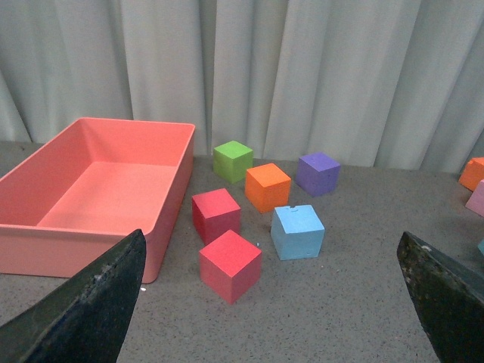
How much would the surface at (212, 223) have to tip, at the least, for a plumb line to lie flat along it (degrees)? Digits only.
1

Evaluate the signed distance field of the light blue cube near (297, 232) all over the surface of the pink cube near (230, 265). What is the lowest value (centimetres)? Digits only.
5

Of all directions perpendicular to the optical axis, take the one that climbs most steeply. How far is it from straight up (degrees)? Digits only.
33

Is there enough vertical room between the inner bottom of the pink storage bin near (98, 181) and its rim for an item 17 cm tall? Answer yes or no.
no

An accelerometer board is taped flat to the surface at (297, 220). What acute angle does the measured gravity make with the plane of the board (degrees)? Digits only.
88

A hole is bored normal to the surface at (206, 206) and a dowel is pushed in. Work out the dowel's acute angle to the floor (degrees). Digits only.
88

